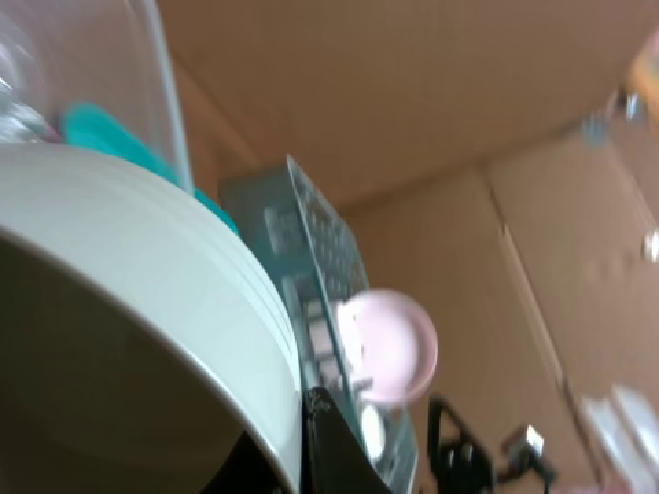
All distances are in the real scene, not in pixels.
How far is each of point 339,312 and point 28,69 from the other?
1.553 ft

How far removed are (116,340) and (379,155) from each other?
954 millimetres

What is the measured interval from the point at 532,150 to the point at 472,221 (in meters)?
0.24

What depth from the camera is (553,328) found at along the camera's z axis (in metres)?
1.06

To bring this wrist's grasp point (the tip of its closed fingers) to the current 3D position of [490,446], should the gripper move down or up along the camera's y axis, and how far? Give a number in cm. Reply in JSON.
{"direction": "down", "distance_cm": 41.6}

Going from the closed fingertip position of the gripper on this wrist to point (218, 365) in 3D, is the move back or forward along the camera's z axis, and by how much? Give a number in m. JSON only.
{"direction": "back", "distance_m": 0.034}

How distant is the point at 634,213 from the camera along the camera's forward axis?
108.1 cm

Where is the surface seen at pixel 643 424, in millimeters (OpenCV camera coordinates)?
(653, 372, 967)

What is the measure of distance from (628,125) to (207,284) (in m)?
1.33

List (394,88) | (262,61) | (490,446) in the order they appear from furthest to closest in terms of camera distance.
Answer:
(490,446) → (394,88) → (262,61)

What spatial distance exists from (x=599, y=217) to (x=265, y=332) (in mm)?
1211

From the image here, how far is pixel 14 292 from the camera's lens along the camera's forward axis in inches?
4.17

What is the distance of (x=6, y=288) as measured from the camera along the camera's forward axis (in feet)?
0.34

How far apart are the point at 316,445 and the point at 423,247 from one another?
1.14m

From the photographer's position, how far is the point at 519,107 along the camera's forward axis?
98.7 centimetres

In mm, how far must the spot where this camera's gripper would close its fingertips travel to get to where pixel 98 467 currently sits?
65

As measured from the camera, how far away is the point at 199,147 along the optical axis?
0.58 meters

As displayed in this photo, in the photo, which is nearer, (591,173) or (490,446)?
(490,446)

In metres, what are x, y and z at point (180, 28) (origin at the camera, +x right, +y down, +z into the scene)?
(-0.192, -0.282, 0.560)

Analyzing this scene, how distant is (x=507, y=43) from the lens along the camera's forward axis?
0.77m

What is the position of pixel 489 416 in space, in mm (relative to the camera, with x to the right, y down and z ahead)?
(362, 386, 1036)

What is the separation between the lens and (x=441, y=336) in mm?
1104

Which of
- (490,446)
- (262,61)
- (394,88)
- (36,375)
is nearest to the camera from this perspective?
(36,375)

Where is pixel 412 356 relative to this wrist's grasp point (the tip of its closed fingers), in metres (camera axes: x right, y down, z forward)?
(0.149, 0.154, 0.682)

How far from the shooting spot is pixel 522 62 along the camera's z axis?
83.3 centimetres

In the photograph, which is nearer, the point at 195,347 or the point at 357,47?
the point at 195,347

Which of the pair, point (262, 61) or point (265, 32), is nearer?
point (265, 32)
